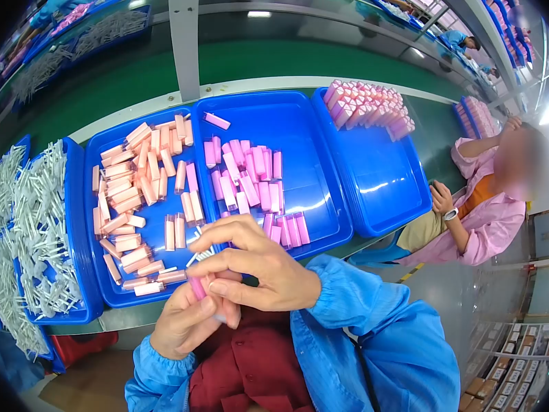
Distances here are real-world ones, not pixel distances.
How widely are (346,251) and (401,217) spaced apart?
0.156 m

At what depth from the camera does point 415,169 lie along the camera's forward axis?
446 mm

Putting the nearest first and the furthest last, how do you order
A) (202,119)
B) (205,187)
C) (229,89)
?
(205,187), (202,119), (229,89)

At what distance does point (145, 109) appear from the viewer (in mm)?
336

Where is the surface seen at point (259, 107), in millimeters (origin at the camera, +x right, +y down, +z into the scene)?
(-32, -203, 397)

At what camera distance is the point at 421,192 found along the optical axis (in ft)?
1.443

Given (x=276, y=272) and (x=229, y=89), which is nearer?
(x=276, y=272)

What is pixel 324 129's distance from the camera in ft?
1.301

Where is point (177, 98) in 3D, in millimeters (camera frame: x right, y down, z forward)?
(-206, -226, 366)

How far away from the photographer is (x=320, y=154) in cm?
40.9

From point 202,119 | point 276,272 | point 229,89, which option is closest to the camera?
point 276,272

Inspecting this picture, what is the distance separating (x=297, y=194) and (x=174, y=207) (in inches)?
8.91

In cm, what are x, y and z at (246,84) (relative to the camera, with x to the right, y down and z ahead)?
(-6.6, -27.5, 41.4)

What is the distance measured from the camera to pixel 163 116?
32.4 centimetres

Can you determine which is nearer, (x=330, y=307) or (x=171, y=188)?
(x=330, y=307)

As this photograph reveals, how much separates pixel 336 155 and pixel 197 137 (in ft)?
0.865

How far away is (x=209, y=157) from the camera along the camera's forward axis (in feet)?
1.117

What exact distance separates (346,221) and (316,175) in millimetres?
108

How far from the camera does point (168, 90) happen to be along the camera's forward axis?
0.323 m

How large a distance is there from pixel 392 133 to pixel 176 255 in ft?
1.780

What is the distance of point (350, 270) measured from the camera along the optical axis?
10.35 inches

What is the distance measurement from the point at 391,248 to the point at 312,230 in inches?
28.61

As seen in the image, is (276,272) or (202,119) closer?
(276,272)
